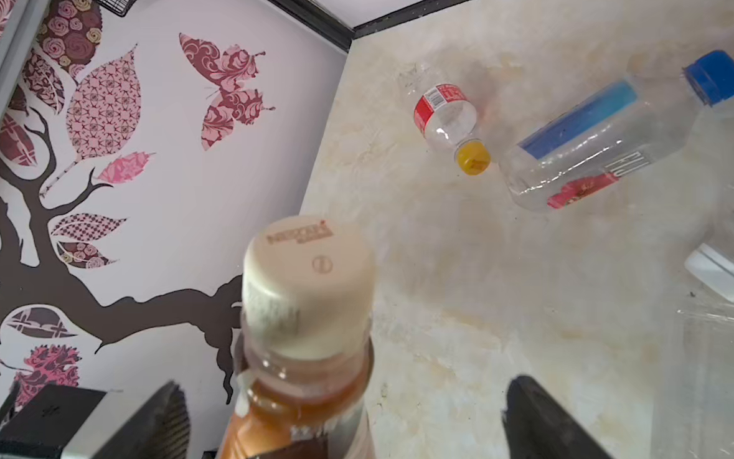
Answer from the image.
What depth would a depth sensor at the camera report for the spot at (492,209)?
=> 43.3 cm
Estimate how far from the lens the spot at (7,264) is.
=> 53.1 cm
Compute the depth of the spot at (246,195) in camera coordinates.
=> 72.2 cm
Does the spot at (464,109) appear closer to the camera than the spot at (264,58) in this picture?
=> yes
